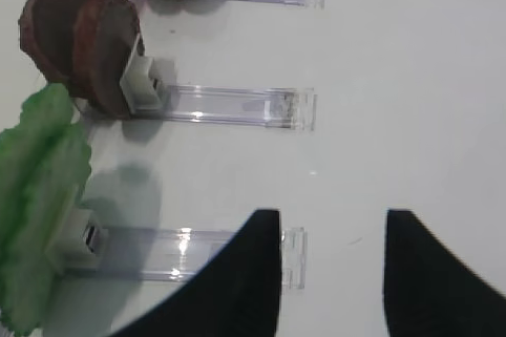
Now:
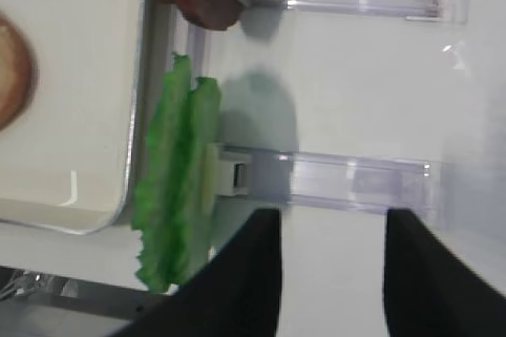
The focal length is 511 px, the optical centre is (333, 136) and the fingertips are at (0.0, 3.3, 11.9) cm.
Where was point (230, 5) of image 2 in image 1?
[118, 95]
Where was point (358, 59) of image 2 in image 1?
[225, 155]
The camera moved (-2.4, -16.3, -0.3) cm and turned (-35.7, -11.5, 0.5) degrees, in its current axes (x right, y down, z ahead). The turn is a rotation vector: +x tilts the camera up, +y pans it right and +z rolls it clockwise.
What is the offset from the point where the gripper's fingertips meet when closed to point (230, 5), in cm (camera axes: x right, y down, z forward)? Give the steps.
In image 1: (118, 95)
Lens distortion: small
Corrected for the turn = (118, 95) rotated by (35.7, 11.5, -0.5) degrees = (188, -277)
Parallax in y = -277 - 5 = -282 px
Pixels from centre = -277 - 136 = -413 px
Depth = (focal length * move down - pixels from centre * move ahead) / parallax = (511 * (-16.3) - (-413) * (-0.3)) / (-282) = (-8329.3 - 123.9) / (-282) = -8453.2 / (-282) = 30.0 cm
Right of the camera = (x - centre x) * depth / focal length = (230 - 333) * 30.0 / 511 = -6.0 cm
Down from the camera = (y - centre y) * depth / focal length = (5 - 136) * 30.0 / 511 = -7.7 cm
From the fingertips = (right, down, depth) - fingertips = (-6.0, -7.7, 30.0) - (0.0, 3.3, 11.9) = (-6.0, -11.0, 18.1) cm
If I closed now, would that point be between the fingertips? no
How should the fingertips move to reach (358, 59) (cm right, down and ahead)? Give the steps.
In image 1: (225, 155)
Lens distortion: small
Corrected for the turn = (225, 155) rotated by (35.7, 11.5, -0.5) degrees = (321, -199)
Parallax in y = -199 - 59 = -258 px
Pixels from centre = -199 - 136 = -335 px
Depth = (focal length * move down - pixels from centre * move ahead) / parallax = (511 * (-16.3) - (-335) * (-0.3)) / (-258) = (-8329.3 - 100.5) / (-258) = -8429.8 / (-258) = 32.7 cm
Right of the camera = (x - centre x) * depth / focal length = (358 - 333) * 32.7 / 511 = 1.6 cm
Down from the camera = (y - centre y) * depth / focal length = (59 - 136) * 32.7 / 511 = -4.9 cm
From the fingertips = (right, down, depth) - fingertips = (1.6, -4.9, 32.7) - (0.0, 3.3, 11.9) = (1.6, -8.2, 20.8) cm
If I closed now, would that point be between the fingertips? no
